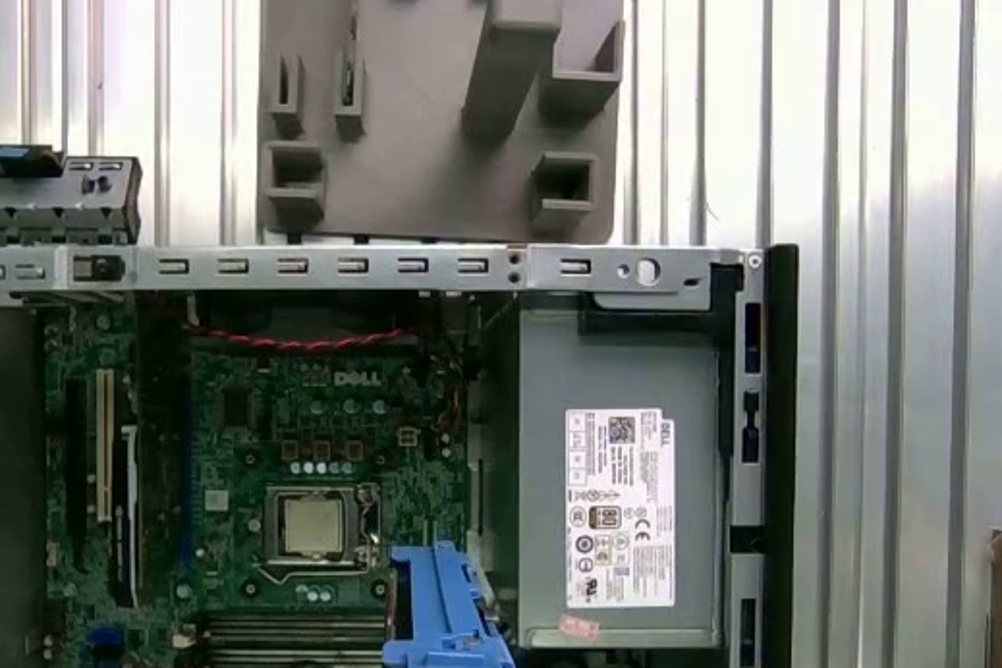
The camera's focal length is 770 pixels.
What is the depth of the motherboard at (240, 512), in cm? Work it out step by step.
Physical size ≈ 24.1 cm
Opposite edges: (46, 514), (465, 511)
Size in pixels = √((465 - 46)² + (514 - 511)²) = 419 px
Depth = focal length × physical size / size in pixels = 770 × 24.1 / 419 = 44.3 cm
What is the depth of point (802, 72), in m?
0.449
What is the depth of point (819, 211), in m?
0.452
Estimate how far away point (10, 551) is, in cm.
40.5
